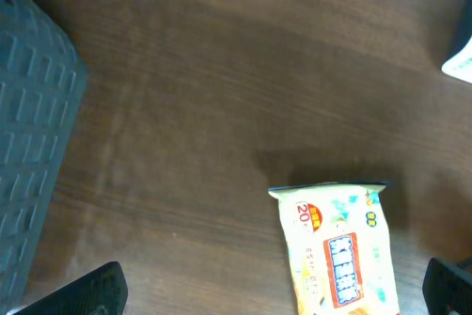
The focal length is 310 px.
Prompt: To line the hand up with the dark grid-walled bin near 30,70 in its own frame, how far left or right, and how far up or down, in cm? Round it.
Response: left by 19 centimetres, up by 4 centimetres

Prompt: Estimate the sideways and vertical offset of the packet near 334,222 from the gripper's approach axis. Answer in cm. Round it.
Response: right by 6 centimetres, down by 13 centimetres

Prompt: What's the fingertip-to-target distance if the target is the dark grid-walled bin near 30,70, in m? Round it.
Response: 0.26 metres

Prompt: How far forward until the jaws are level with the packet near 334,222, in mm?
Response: 211 millimetres

